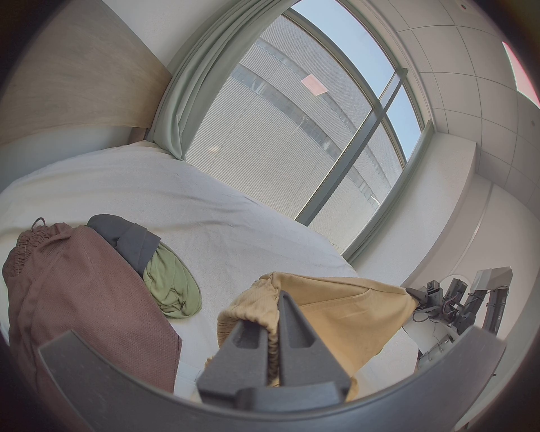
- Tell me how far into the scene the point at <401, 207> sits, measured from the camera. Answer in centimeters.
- 159.6 centimeters
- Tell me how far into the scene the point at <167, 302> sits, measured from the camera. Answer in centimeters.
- 18.8 centimeters
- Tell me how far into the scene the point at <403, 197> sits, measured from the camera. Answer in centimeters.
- 161.1 centimeters
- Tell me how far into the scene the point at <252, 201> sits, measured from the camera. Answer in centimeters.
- 109.4 centimeters
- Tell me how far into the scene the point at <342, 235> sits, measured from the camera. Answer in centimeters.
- 188.7 centimeters
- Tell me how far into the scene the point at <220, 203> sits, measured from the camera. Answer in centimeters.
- 70.1 centimeters
